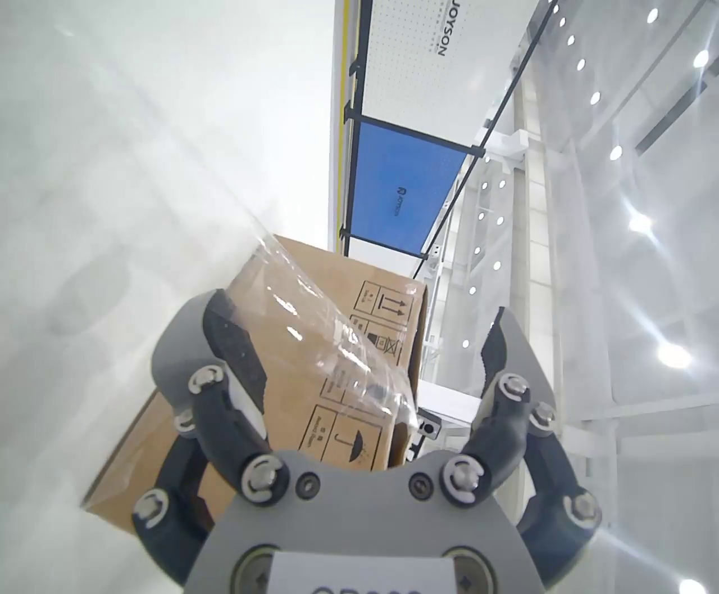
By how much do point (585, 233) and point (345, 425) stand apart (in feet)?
22.099

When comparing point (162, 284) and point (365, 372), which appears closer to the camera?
point (162, 284)

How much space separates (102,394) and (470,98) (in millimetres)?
2362

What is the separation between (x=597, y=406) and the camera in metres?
4.272

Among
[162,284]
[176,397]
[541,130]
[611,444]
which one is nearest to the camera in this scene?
[176,397]

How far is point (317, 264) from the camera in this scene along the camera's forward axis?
0.249 metres

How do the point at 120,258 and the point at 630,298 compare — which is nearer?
the point at 120,258

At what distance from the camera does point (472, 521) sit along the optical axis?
0.053 metres

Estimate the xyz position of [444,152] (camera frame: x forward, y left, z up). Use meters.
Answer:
(2.173, -0.649, 1.190)

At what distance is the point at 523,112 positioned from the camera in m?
6.253

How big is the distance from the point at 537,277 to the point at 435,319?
251.4 cm

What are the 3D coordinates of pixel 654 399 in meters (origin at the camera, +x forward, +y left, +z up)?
(3.642, -4.334, -1.540)

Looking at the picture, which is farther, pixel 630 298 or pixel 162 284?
pixel 630 298

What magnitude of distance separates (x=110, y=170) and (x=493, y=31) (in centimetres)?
220.6

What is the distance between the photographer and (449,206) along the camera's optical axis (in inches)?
102.34

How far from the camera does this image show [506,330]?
103 mm

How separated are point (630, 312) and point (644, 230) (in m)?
1.413

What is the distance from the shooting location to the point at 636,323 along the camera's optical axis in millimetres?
4073

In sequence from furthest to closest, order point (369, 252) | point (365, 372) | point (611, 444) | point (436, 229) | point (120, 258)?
point (611, 444) → point (369, 252) → point (436, 229) → point (365, 372) → point (120, 258)

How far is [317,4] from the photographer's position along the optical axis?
0.663 feet

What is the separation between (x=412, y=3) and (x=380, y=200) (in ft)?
4.947

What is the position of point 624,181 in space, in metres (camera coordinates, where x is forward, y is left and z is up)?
(4.546, -4.741, 2.108)

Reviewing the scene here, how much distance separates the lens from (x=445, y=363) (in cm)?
674.0
